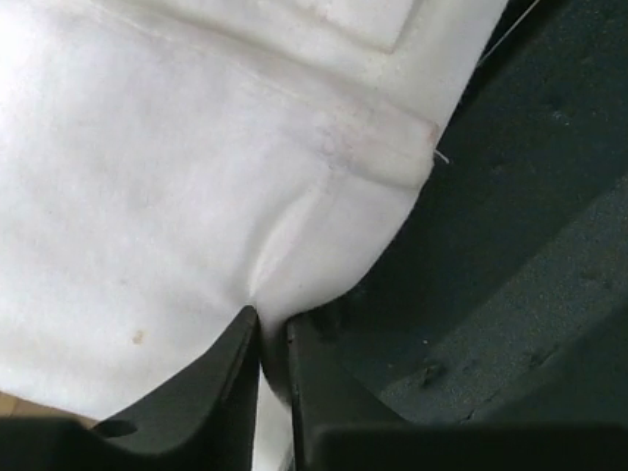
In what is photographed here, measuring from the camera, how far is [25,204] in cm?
13.8

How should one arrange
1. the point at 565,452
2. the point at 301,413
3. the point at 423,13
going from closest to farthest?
the point at 565,452 < the point at 301,413 < the point at 423,13

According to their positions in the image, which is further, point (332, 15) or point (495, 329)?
point (495, 329)

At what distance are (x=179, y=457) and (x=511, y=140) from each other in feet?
0.336

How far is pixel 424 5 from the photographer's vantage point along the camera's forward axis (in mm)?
121

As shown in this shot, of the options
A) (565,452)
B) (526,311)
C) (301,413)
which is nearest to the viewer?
(565,452)

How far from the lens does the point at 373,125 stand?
129mm

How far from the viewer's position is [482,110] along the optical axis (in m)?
0.126

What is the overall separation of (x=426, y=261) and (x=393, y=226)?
0.012 metres

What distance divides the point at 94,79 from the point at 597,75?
0.357 feet

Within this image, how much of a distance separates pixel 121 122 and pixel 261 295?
0.175 ft

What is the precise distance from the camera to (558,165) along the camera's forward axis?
130 millimetres

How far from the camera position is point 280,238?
0.139m

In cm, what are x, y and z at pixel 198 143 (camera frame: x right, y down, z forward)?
(-2.7, -2.1, 13.2)

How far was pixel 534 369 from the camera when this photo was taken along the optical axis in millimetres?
152

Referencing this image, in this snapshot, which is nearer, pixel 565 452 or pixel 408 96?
pixel 565 452

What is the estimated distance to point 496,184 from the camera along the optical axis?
0.133 meters

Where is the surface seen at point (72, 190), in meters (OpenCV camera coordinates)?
(-0.058, -0.011, 0.137)

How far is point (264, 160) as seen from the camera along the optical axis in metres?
0.132

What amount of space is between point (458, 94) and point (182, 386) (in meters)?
0.083

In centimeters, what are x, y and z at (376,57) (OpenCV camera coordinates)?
(1.3, -3.8, 12.5)

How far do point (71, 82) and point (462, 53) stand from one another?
0.086 metres

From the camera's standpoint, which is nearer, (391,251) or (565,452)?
(565,452)
